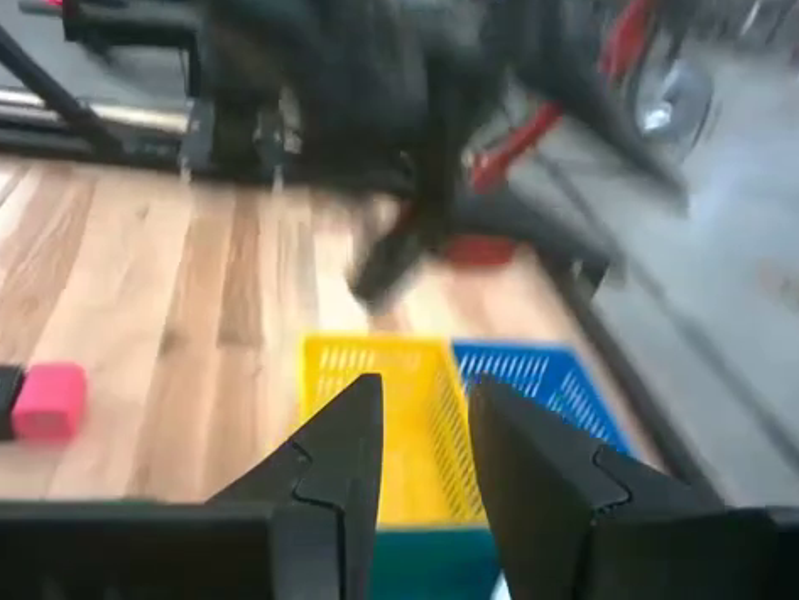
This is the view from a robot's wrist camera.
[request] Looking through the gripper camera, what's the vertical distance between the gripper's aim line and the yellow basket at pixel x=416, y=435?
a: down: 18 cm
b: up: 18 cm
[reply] a
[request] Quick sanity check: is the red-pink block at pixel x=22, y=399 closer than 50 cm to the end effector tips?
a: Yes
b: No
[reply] a
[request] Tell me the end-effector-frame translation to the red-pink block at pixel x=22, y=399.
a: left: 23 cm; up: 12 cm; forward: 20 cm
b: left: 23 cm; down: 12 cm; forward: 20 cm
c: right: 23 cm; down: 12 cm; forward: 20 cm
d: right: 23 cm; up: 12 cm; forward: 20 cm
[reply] b
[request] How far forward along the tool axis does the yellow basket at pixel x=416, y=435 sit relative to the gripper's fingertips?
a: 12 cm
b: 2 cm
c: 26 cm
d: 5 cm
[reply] c
